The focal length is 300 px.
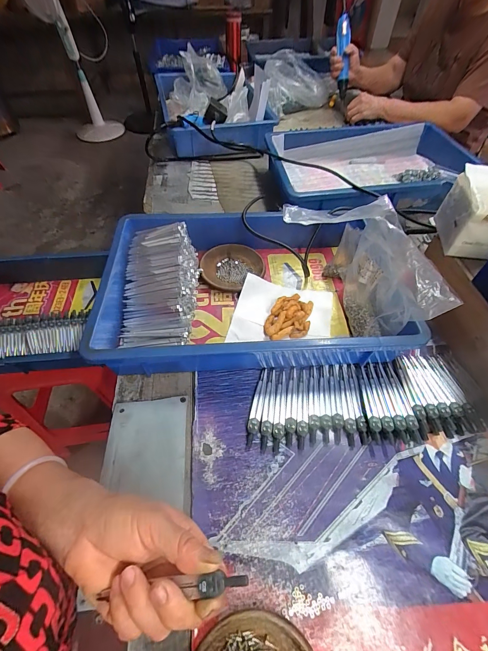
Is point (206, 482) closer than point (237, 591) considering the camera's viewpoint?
No

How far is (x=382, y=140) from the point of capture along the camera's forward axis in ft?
2.43

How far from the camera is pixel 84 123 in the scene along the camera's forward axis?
185.1 cm

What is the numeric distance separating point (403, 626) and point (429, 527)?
3.59 inches

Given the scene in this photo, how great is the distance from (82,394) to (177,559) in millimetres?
1018

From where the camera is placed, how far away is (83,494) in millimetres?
251

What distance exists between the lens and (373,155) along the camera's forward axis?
0.76m

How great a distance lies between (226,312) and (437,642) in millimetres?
425

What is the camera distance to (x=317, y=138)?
2.345ft

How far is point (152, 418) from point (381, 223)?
382 mm

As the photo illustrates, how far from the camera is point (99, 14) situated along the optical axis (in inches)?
63.47

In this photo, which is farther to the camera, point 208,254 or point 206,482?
point 208,254

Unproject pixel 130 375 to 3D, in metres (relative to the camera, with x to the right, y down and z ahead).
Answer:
(-0.158, 0.070, 0.414)

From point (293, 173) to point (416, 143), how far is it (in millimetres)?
327

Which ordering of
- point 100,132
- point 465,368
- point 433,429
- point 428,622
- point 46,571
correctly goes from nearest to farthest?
point 46,571 → point 428,622 → point 433,429 → point 465,368 → point 100,132

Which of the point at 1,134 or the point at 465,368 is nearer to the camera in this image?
the point at 465,368

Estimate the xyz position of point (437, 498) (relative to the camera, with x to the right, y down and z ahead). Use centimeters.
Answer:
(21.7, 19.4, 33.3)

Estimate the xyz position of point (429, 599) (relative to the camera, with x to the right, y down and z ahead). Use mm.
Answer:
(178, 263, 285)

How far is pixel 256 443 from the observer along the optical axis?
367 mm

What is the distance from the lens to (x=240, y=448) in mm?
363

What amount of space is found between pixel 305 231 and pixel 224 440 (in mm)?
385

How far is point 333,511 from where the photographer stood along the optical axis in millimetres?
326

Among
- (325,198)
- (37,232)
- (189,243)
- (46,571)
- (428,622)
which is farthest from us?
(37,232)
